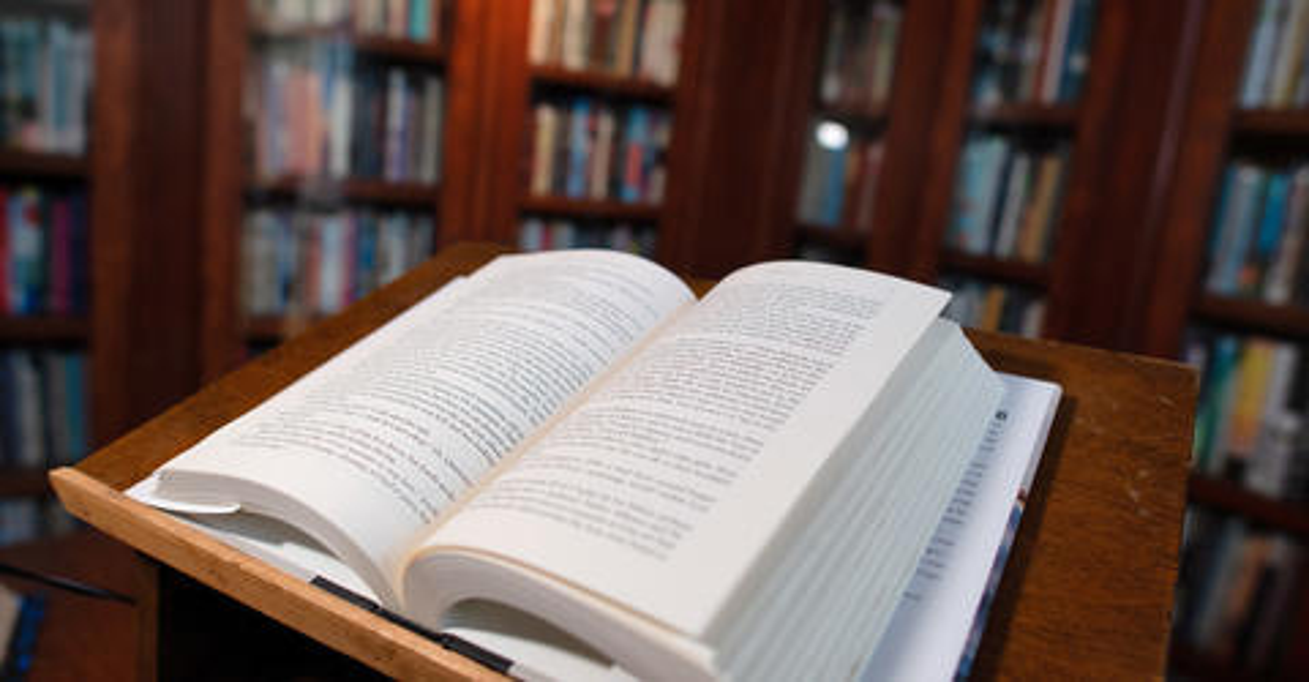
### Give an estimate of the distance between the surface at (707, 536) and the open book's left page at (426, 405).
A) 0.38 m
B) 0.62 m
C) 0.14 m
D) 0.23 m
C

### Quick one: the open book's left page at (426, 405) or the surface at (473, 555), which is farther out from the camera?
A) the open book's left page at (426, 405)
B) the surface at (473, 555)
A

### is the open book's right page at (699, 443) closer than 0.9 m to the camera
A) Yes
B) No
A

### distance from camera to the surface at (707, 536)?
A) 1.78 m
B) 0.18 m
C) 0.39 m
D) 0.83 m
C

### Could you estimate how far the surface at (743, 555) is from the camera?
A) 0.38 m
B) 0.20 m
A

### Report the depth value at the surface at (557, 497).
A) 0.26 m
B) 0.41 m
B

